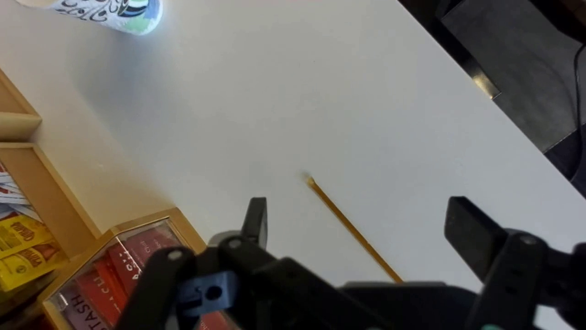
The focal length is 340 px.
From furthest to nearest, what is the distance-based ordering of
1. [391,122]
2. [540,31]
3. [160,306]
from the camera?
1. [540,31]
2. [391,122]
3. [160,306]

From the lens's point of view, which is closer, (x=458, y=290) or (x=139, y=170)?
(x=458, y=290)

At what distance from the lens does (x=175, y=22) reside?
0.362 m

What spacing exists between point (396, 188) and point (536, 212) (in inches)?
4.60

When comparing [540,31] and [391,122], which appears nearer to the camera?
[391,122]

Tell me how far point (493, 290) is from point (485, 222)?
0.054 m

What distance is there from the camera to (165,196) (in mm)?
380

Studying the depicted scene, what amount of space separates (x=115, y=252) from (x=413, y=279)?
0.274m

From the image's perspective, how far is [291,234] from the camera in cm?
34.6

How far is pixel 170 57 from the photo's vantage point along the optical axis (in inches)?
14.40

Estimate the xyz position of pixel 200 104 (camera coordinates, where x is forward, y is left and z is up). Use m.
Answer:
(0.361, 0.101, 0.067)

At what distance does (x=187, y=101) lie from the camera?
1.196ft

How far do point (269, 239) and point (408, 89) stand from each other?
0.658 ft

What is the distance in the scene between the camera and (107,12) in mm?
304

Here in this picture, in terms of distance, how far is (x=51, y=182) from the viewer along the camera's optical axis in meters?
0.396

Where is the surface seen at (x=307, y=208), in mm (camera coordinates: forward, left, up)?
(339, -13, -42)

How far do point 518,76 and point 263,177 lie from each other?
85.8 centimetres

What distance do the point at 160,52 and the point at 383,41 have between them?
0.236 metres

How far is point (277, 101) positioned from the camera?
33.9 centimetres

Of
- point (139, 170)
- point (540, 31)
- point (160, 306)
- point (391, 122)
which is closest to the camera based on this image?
point (160, 306)

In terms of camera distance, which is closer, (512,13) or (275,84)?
(275,84)

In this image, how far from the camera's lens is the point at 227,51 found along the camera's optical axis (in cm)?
34.9

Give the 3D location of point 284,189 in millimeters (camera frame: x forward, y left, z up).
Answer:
(344, 11, -23)
